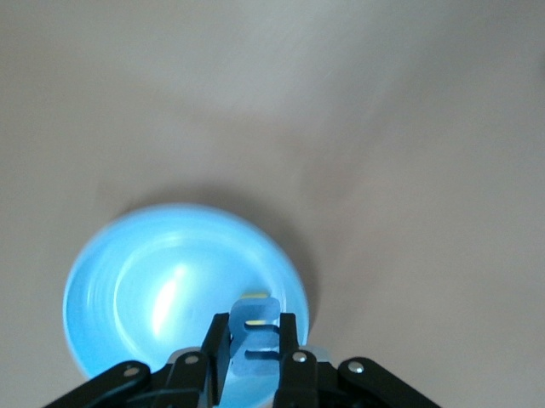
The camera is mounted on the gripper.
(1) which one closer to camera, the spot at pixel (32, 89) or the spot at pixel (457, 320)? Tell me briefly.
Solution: I'd say the spot at pixel (32, 89).
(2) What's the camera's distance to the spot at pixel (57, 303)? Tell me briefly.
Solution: It's about 292 mm away.
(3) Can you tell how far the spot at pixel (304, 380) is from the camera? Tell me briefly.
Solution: Depth: 101 mm.
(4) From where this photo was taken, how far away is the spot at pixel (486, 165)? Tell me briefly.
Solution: It's roughly 259 mm from the lens.
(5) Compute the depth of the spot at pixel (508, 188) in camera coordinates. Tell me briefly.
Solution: That's 264 mm.
